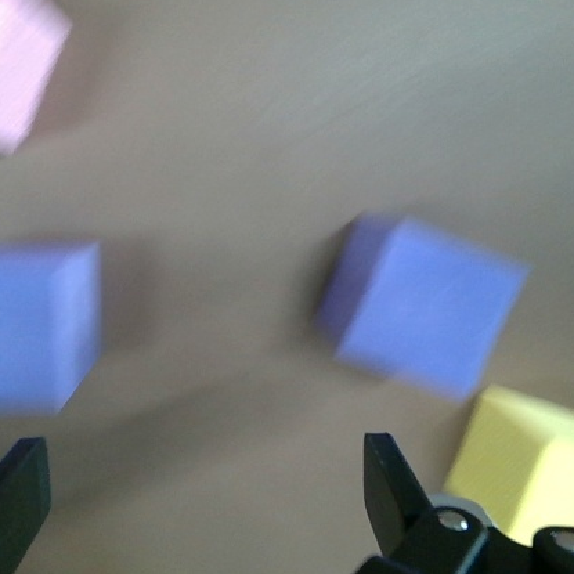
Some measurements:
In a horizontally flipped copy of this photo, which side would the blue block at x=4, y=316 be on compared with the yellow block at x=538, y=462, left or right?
Right.
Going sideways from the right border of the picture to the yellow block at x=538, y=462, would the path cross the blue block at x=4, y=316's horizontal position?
No.
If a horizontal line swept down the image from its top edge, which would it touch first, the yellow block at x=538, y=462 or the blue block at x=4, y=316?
The blue block.
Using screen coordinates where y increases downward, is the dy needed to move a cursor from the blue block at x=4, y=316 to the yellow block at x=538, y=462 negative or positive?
Positive.
